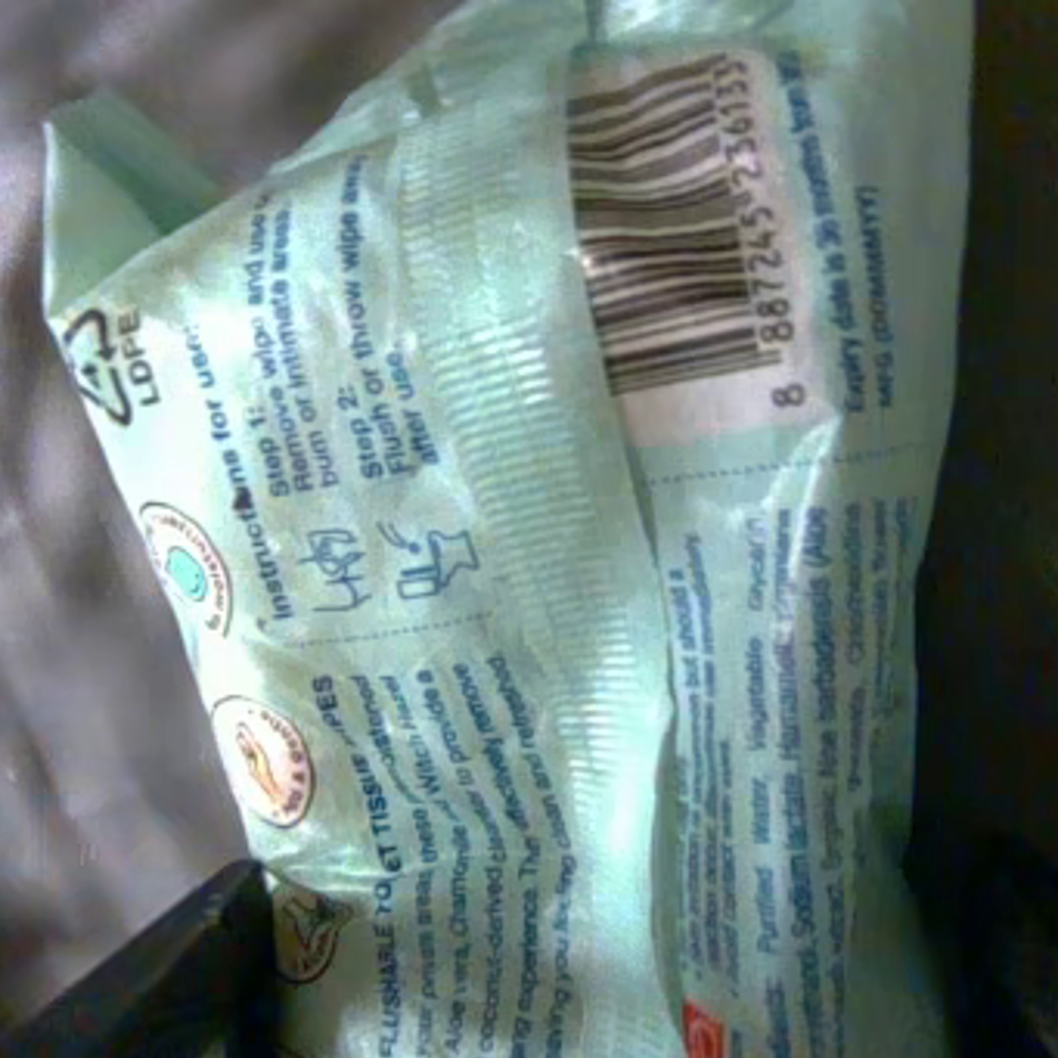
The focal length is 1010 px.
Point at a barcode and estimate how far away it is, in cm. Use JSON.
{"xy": [696, 324], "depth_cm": 6.3}
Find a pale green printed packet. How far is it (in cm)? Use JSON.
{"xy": [634, 212], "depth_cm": 6.3}
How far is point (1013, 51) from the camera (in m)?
0.082
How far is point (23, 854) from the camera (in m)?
0.140
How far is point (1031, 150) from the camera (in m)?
0.083
